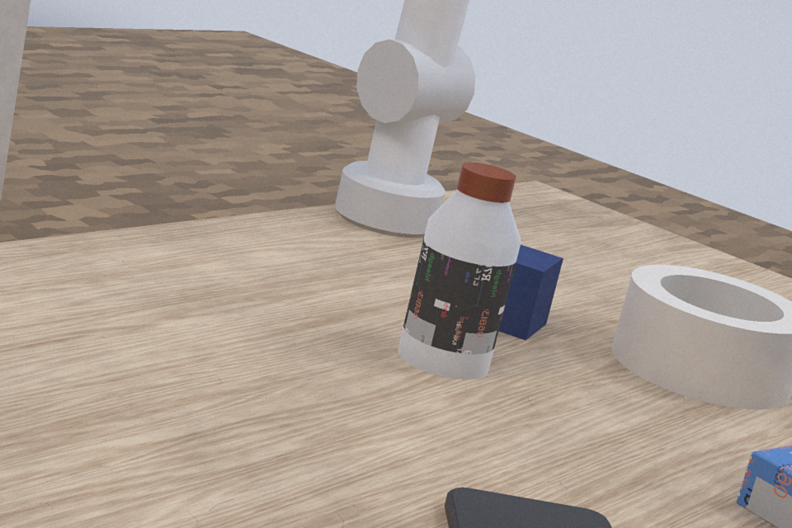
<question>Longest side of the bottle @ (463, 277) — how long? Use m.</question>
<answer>0.117 meters</answer>
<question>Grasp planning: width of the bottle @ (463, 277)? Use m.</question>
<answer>0.051 meters</answer>
